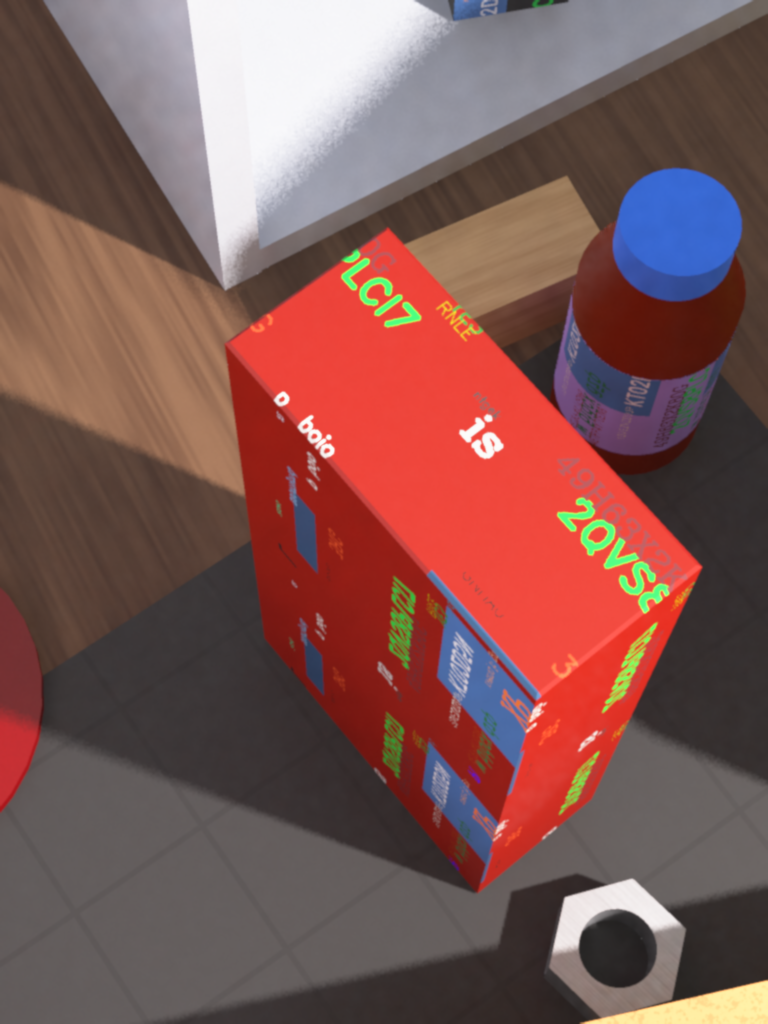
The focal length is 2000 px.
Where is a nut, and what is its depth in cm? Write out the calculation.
Position in the image: (633, 914)
Edge pixels: (546, 965), (684, 933)
Size in pixels = √((684 − 546)² + (965 − 933)²) = 142 px
Actual size ≈ 3.7 cm
Distance from the camera = focal length × actual size ÷ size in pixels = 2000 × 3.7 ÷ 142 = 52.1 cm
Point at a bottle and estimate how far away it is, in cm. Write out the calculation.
Position in the image: (651, 320)
Edge pixels: (573, 289), (727, 350)
Size in pixels = √((727 − 573)² + (350 − 289)²) = 166 px
Actual size ≈ 4.3 cm
Distance from the camera = focal length × actual size ÷ size in pixels = 2000 × 4.3 ÷ 166 = 51.8 cm
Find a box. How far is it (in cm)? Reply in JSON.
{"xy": [444, 555], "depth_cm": 37.0}
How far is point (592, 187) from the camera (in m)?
0.62
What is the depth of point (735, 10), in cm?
62.7
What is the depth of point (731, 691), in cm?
55.7
